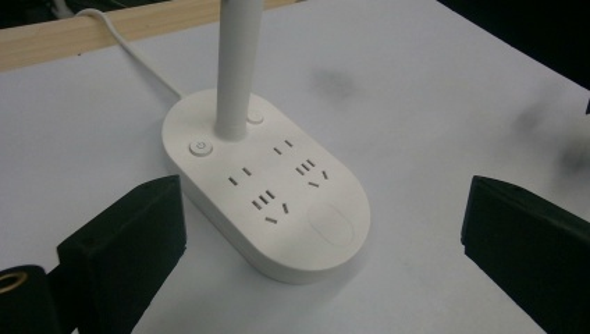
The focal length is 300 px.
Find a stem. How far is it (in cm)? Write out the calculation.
Location: (237, 68)
Edges: (218, 69), (253, 70)
Span in the image = √((253 − 218)² + (70 − 69)²) = 35 px
Physical span ≈ 2.1 cm
Depth = focal length × physical span / span in the image = 300 × 2.1 / 35 = 18.0 cm
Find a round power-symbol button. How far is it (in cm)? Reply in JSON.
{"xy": [201, 148], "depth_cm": 21.5}
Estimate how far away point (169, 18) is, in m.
0.374
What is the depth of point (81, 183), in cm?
21.4
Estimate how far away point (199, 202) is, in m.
0.212
